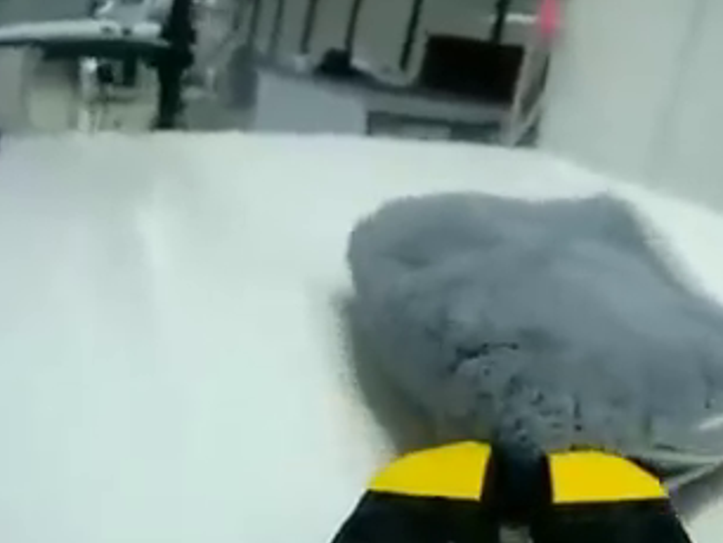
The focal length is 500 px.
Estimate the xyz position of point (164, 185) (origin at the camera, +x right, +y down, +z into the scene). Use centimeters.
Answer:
(-19.0, -7.4, 44.5)

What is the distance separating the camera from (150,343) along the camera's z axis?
22.3 centimetres

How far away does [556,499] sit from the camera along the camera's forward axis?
0.279 feet

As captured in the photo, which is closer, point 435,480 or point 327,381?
point 435,480

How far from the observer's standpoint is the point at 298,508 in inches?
5.99

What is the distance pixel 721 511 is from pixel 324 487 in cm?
15.2

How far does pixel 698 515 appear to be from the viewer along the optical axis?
0.144 meters

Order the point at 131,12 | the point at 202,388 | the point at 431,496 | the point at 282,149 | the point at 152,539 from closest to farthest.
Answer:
the point at 431,496 < the point at 152,539 < the point at 202,388 < the point at 131,12 < the point at 282,149

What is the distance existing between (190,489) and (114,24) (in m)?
0.553

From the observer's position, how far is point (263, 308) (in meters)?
0.274

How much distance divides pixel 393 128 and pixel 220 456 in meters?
2.223

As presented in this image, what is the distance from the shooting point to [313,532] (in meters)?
0.144

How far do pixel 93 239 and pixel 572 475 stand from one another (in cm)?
32.3

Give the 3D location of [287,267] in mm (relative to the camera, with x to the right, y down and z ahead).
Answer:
(-49, -2, 326)

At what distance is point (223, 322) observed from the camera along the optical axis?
25.3cm

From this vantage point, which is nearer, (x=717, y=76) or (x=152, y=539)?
(x=152, y=539)

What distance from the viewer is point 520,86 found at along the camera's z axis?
8.547 ft

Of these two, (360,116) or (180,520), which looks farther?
(360,116)

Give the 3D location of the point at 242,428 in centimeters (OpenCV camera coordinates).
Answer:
(-4.8, 6.0, 18.5)

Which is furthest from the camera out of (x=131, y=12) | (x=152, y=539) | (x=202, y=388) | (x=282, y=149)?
(x=282, y=149)

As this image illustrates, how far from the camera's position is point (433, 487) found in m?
0.096

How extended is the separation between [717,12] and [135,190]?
2.618 meters

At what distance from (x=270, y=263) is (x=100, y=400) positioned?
0.165 metres
